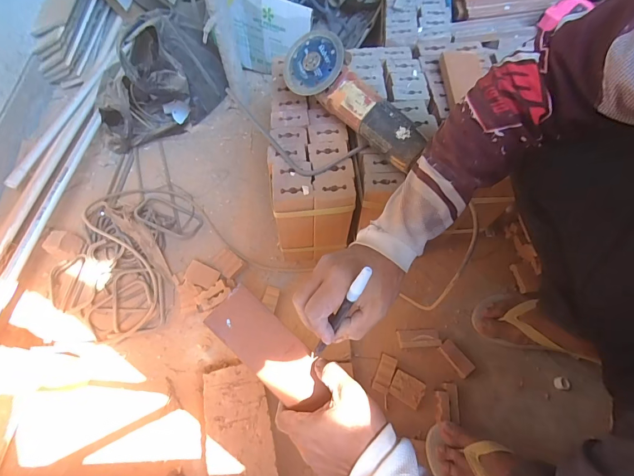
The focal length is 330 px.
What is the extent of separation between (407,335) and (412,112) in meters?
0.399

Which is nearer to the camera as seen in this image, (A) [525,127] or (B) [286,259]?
(A) [525,127]

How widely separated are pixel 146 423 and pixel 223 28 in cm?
80.1

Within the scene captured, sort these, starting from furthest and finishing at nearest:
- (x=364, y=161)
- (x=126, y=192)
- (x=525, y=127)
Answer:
(x=126, y=192) > (x=364, y=161) > (x=525, y=127)

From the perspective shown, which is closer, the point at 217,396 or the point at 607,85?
the point at 607,85

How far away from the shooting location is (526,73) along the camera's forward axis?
0.308 meters

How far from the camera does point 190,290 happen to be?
64.5 centimetres

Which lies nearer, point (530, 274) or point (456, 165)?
point (456, 165)

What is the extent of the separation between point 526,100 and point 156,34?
0.744 meters

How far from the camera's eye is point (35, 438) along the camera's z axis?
53.7 centimetres

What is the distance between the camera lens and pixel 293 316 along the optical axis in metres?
0.626

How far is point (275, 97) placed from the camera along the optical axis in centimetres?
60.1

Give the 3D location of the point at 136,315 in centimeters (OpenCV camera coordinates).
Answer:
(-35.2, 15.0, 63.3)

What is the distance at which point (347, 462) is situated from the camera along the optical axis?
0.308m

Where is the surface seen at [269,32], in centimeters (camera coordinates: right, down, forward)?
(-12.0, -51.0, 82.7)

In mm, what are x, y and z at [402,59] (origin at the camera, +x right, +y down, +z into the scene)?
(162, -340, 645)

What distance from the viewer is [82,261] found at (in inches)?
26.74

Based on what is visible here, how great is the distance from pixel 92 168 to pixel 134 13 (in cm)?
55.3

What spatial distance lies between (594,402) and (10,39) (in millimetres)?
1487

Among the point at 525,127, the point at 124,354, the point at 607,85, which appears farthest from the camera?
the point at 124,354

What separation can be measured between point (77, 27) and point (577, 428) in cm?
148.2

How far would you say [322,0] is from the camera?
3.394 ft

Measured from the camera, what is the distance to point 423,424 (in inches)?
22.14
